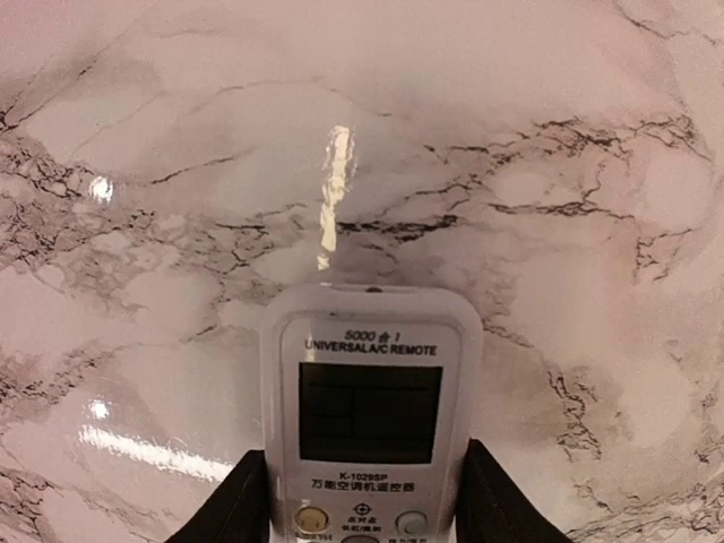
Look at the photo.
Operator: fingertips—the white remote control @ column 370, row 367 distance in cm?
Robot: 3.4 centimeters.
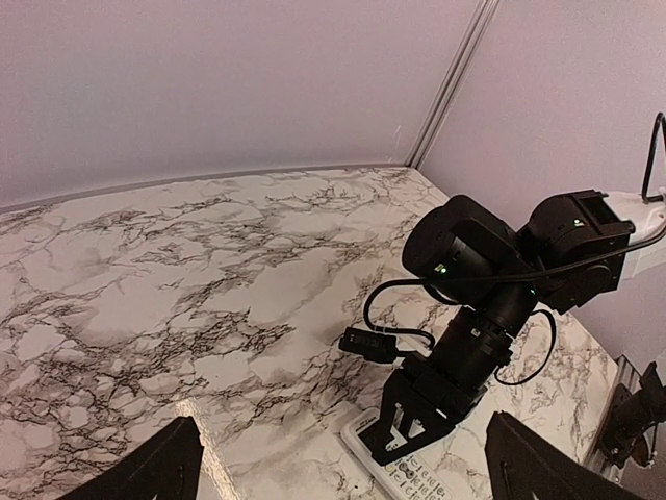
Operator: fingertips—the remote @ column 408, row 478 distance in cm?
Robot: 26.5 centimeters.
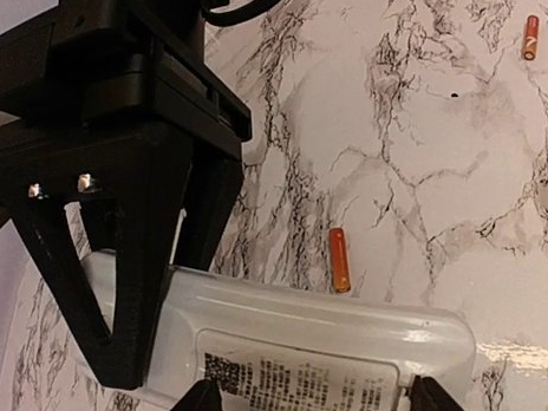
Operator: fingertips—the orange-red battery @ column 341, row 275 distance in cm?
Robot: 16.1 centimeters.
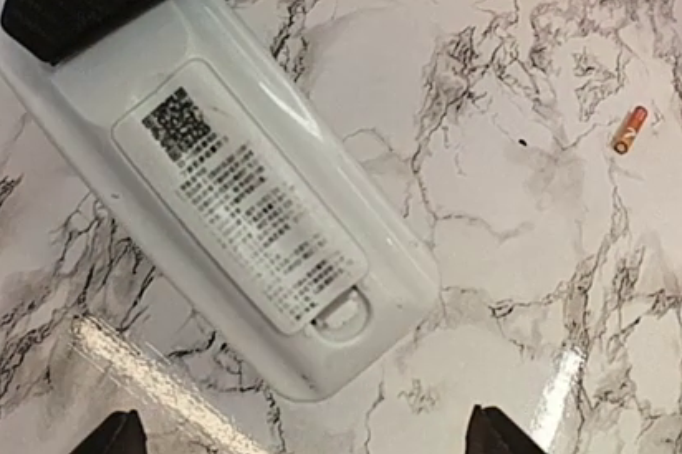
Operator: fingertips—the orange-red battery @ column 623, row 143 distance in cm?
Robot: 30.1 centimeters.
